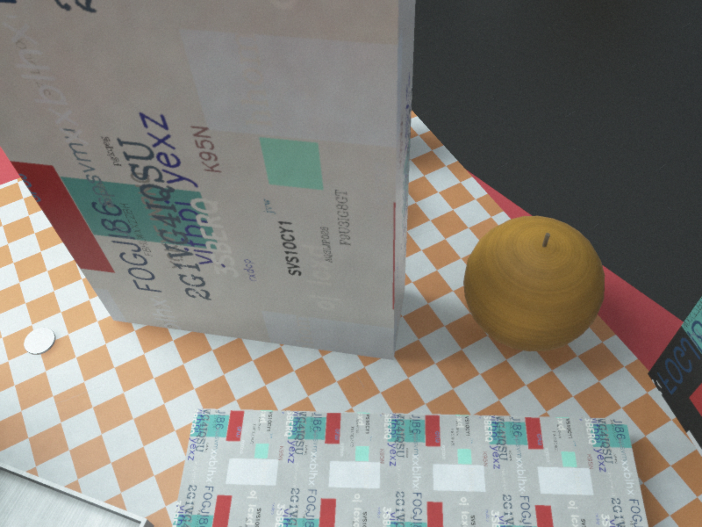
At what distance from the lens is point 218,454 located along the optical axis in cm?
37.0

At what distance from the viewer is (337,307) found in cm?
38.5

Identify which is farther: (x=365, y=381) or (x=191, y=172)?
(x=365, y=381)

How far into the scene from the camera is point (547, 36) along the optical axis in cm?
187.5

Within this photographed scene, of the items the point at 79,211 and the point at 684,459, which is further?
the point at 684,459

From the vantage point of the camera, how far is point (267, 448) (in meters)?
0.370

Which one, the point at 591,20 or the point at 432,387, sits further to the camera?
the point at 591,20

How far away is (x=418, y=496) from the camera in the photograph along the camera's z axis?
1.153 feet

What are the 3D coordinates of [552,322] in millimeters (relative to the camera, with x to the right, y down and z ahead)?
(113, 33, 373)

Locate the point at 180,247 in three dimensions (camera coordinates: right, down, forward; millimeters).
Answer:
(-93, -9, 363)

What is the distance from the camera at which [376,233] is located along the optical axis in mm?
322

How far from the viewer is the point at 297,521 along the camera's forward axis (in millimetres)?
347

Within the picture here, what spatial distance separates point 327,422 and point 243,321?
0.287 feet

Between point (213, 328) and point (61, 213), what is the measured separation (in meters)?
0.122

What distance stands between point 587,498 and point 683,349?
99 mm

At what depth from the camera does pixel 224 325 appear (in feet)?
1.406

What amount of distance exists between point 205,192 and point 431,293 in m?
0.191
